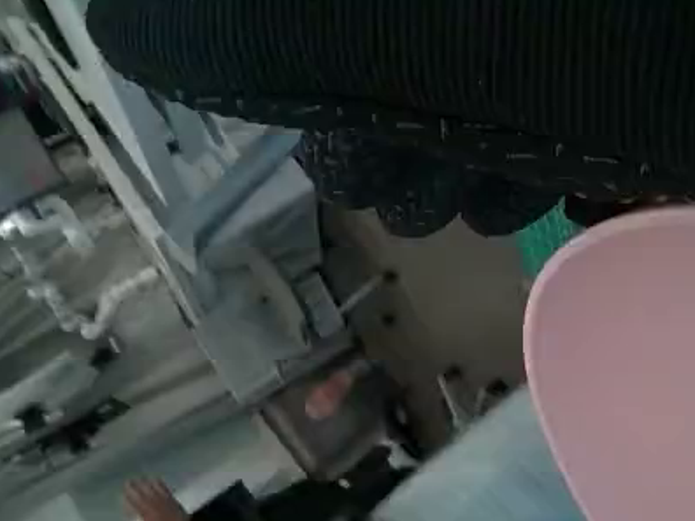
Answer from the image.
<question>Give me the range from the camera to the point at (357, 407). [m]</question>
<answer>3.849</answer>
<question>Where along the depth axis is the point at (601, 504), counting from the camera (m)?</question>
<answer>0.188</answer>
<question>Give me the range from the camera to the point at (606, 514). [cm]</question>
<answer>18.8</answer>
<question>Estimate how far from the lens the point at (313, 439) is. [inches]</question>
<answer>151.8</answer>
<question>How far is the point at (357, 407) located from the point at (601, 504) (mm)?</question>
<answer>3735</answer>
